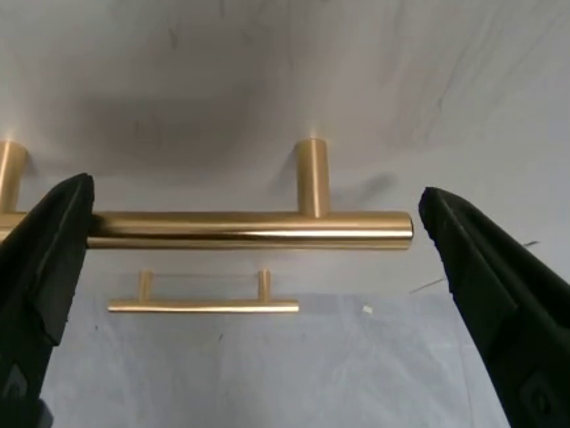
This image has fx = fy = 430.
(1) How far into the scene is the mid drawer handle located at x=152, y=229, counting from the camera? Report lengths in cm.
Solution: Roughly 12.0 centimetres
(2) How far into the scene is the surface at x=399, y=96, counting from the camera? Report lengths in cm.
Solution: Roughly 11.8 centimetres
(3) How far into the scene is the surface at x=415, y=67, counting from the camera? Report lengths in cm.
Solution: Roughly 10.8 centimetres
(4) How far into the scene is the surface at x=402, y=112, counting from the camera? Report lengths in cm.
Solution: Roughly 12.5 centimetres
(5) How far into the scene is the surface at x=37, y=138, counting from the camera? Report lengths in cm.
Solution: Roughly 12.4 centimetres
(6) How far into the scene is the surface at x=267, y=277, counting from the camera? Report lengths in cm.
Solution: Roughly 32.8 centimetres
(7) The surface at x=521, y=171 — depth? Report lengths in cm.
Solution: Roughly 16.8 centimetres
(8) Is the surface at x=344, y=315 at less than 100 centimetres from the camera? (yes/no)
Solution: Yes
